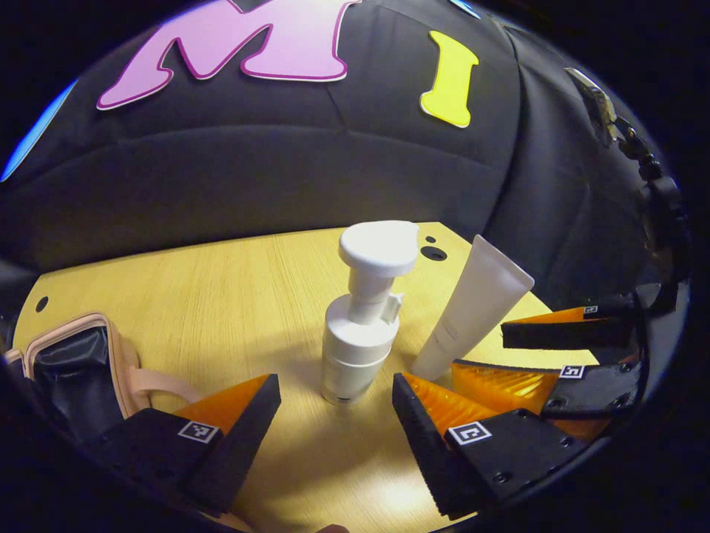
[request] Depth to the pale wooden counter located at x=220, y=289, please. Report lengths in m. A rough figure will do. Reply in plain English.
[reply] That's 0.31m.
[request] Can you tell how far pixel x=316, y=228 is from the camera in m? A rough figure will do. Reply in plain English.
[reply] Around 0.47m.
[request] Tell me the distance from the viewpoint to the little located at x=473, y=309. Report lengths in m. A rough figure will do. Reply in plain English.
[reply] It's roughly 0.15m from the lens.
[request] Which is farther away in this picture, pixel x=360, y=403 or pixel x=200, y=232? Reply in plain English.
[reply] Pixel x=200, y=232 sits farther back.
[request] what is distance of pixel x=340, y=132 to the camera
Report lengths in m. A rough figure will do. Reply in plain English.
[reply] Somewhere near 0.33m.
[request] is pixel x=261, y=299 nearer to camera compared to pixel x=470, y=235
Return a boolean.
[reply] true
[request] depth of pixel x=167, y=358
Report lengths in m. A rough figure will do. Reply in plain English.
[reply] About 0.19m.
[request] What's the straight distance from pixel x=360, y=403 over to the little located at x=473, y=309 in m? A rough figure will do. Reply in plain English.
[reply] About 0.15m.
